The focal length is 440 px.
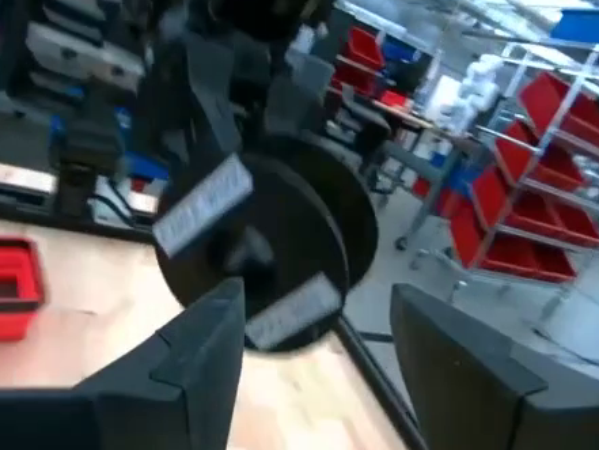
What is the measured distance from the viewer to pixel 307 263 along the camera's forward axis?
12.7cm

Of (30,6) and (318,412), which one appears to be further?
(318,412)

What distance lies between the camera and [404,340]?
9.7 centimetres

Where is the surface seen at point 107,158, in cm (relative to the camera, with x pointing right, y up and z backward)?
(-25.0, 8.7, -56.1)

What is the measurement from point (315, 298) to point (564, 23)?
333.8 cm

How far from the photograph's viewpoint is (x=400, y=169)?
158.03 inches

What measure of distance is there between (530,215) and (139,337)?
122.02 inches

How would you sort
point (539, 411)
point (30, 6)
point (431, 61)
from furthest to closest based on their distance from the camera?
point (431, 61) > point (30, 6) > point (539, 411)

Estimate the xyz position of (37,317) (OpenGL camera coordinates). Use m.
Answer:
(-0.262, -0.092, -0.426)

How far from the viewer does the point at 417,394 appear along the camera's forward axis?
0.297ft

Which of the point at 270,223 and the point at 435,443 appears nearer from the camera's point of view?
the point at 435,443

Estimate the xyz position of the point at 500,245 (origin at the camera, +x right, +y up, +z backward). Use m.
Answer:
(1.394, -0.142, -3.123)

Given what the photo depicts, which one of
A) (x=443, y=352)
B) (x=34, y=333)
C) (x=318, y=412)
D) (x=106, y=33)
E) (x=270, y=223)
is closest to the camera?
(x=443, y=352)

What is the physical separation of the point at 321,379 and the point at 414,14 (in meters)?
5.314

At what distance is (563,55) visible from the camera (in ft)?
9.375

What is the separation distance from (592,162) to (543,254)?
72.7cm

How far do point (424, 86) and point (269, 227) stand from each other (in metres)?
5.082

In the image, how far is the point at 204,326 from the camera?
0.252 ft

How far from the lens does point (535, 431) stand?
0.189 ft

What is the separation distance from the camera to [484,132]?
3.131 m

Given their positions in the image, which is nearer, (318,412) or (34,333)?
(34,333)

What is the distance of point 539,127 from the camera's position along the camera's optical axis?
2.748m

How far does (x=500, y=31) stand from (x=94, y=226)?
17.148ft
